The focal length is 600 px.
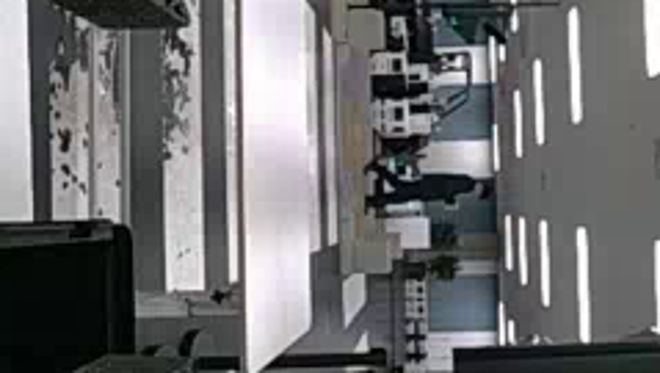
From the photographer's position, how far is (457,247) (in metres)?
10.03

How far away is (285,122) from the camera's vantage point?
1.61 m

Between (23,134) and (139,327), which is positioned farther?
(139,327)

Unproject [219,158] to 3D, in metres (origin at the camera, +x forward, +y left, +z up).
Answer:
(3.220, 0.560, 0.143)

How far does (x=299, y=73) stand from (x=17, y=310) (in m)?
1.33

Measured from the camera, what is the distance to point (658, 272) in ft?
12.66

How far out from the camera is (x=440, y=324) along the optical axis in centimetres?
1005.4

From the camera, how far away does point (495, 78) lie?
9.30 m

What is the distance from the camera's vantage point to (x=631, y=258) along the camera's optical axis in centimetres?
452.2

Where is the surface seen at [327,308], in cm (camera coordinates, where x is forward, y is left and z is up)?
(581.3, 0.8, -116.9)

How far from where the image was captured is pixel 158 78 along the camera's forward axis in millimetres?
2557

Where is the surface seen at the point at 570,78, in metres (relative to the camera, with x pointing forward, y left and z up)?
(6.441, -2.695, 1.210)

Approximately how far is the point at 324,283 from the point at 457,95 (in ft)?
15.71

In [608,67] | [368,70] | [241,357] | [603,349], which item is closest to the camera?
[241,357]

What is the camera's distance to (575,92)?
6.12 m

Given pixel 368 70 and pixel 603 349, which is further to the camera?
pixel 368 70

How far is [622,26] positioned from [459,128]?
16.410 feet

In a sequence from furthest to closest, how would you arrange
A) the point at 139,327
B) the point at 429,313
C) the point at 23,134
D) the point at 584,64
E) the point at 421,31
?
the point at 429,313
the point at 421,31
the point at 584,64
the point at 139,327
the point at 23,134

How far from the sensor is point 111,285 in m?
0.50

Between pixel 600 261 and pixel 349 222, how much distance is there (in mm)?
2720

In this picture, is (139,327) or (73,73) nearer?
(73,73)

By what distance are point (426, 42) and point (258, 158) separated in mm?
8101

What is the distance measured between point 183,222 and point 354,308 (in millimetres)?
4880
